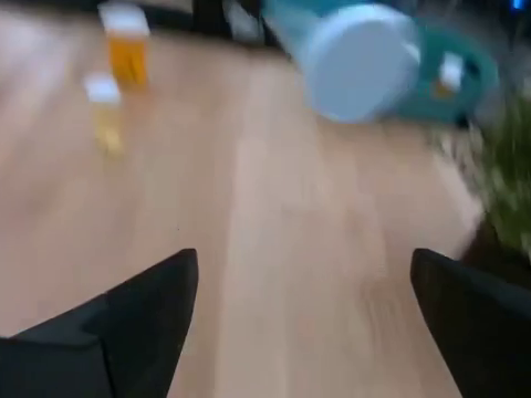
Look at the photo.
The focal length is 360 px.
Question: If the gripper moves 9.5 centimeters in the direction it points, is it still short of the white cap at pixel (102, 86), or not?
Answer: yes

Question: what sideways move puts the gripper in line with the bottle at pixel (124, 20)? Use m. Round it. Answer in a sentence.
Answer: The lateral move that lines the hand up with the bottle at pixel (124, 20) is 0.17 meters to the left.

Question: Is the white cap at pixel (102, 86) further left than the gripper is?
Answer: yes

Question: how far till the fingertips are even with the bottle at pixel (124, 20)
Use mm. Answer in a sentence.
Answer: In the gripper's forward direction, the gap from the tips to the bottle at pixel (124, 20) measures 331 millimeters.

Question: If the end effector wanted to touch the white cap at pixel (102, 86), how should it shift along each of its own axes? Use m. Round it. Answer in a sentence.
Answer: In the end effector's own frame, reaching the white cap at pixel (102, 86) takes a move of 0.15 meters to the left, 0.04 meters up and 0.22 meters forward.

